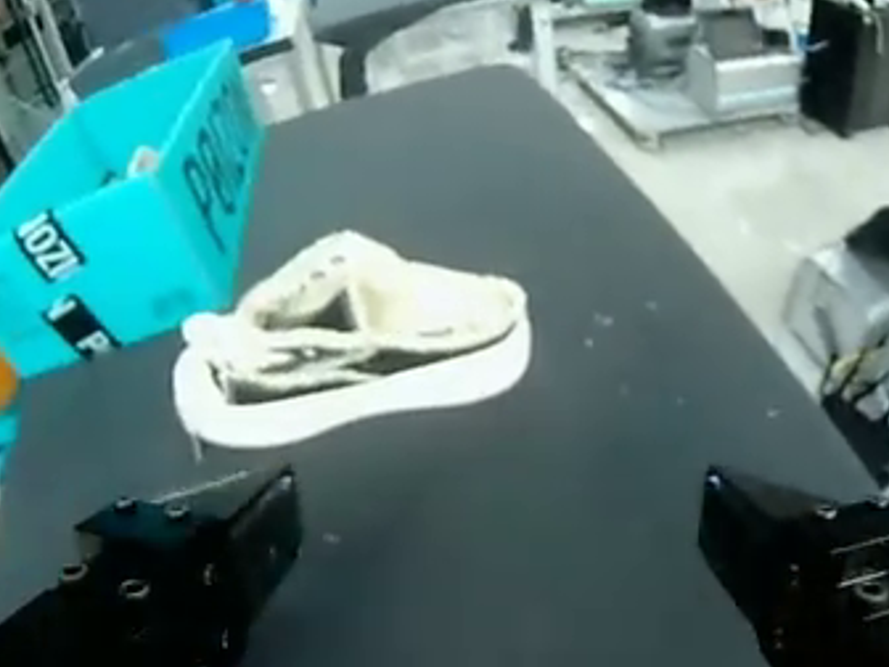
Prompt: Rotate this picture by 180°. Which side is the shoe at pixel (x=273, y=387) on relative to the shoebox at pixel (x=107, y=239), left or right?
Response: Left

Prompt: If fog creeps into the image from the top edge, which of the shoe at pixel (x=273, y=387) or the shoebox at pixel (x=107, y=239) is swallowed first?
Response: The shoebox

Prompt: Which of the two gets the larger horizontal pixel coordinate, the shoebox at pixel (x=107, y=239) or the shoe at pixel (x=273, y=387)?
Response: The shoe

Prompt: Reading the photo as a north-up map, which of the shoe at pixel (x=273, y=387) or the shoebox at pixel (x=107, y=239) would you reach first when walking in from its northern edge?
Response: The shoebox

